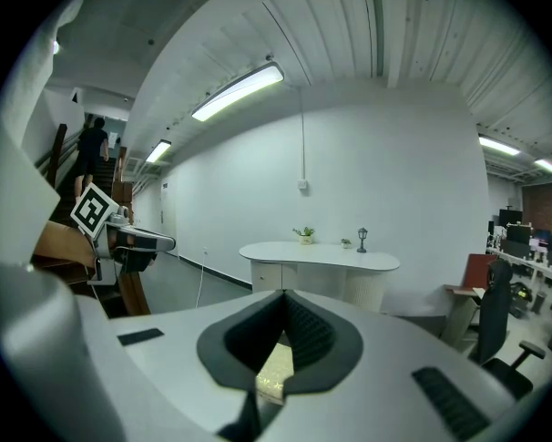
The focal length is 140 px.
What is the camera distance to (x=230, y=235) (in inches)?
78.46

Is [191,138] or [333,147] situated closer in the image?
[333,147]

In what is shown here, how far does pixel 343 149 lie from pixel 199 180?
2389mm

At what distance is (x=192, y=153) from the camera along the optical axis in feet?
8.231

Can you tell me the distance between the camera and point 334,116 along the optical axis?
1259mm

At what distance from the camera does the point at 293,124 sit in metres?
1.489

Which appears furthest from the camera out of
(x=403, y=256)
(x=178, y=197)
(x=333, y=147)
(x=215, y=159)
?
(x=178, y=197)

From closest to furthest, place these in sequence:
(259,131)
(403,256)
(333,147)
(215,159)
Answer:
(403,256) → (333,147) → (259,131) → (215,159)

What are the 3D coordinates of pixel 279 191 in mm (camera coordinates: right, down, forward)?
(36, -344, 1601)

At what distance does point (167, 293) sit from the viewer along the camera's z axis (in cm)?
159.8

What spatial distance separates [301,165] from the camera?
57.78 inches

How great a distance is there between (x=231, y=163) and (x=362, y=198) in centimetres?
181.7

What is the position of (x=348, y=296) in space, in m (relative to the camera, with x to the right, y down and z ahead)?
(0.523, 0.554, 0.853)

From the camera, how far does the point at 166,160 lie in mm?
3121

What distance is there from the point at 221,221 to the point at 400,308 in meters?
2.581

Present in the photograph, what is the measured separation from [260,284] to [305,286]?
671mm

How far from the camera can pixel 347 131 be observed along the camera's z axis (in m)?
1.213

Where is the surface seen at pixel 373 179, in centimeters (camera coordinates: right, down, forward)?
(94.3, -41.1, 112.6)

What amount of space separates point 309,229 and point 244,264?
3.499 ft

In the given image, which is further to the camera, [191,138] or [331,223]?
[191,138]

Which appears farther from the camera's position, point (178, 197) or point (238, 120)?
point (178, 197)

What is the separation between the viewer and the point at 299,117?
145.4 cm

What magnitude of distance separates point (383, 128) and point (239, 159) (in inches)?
72.76
